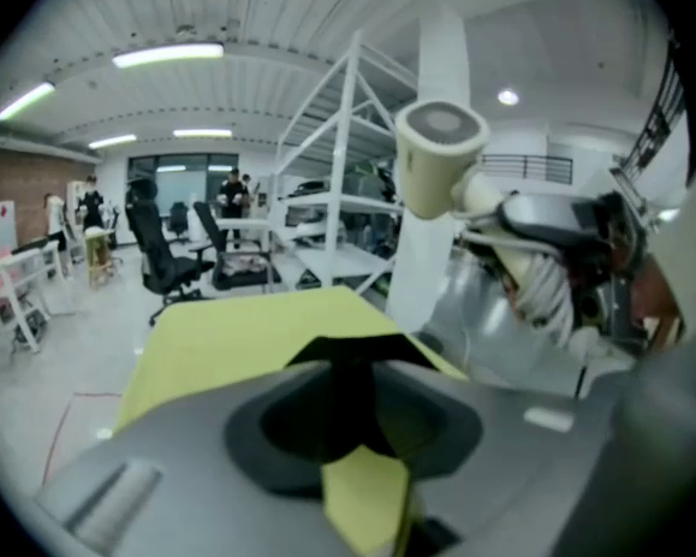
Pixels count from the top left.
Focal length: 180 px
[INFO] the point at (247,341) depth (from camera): 14.8 inches.
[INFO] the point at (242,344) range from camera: 14.2 inches.
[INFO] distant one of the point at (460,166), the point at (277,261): The point at (277,261).
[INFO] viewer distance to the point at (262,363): 12.9 inches.
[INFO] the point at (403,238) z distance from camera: 41.1 inches.
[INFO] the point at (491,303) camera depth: 67.2 inches.
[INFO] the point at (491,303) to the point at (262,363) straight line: 88.3 inches.
